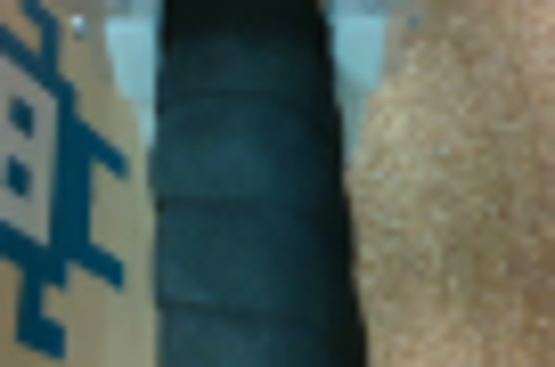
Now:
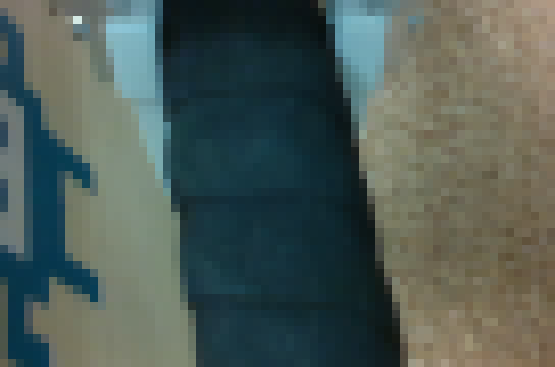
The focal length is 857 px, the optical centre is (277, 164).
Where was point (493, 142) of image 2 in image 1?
out of view
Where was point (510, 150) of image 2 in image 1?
out of view
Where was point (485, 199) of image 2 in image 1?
out of view
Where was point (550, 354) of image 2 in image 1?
out of view
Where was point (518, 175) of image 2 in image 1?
out of view
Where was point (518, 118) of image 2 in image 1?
out of view
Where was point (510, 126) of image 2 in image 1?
out of view
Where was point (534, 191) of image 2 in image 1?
out of view
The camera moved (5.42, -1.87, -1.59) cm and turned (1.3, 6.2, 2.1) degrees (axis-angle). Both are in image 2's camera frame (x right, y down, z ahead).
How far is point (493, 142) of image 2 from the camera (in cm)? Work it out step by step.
In image 1: out of view, so can't triangulate
Estimated depth ≈ 27.7 cm
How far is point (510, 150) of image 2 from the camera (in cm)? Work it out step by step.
In image 1: out of view, so can't triangulate
Estimated depth ≈ 27.4 cm
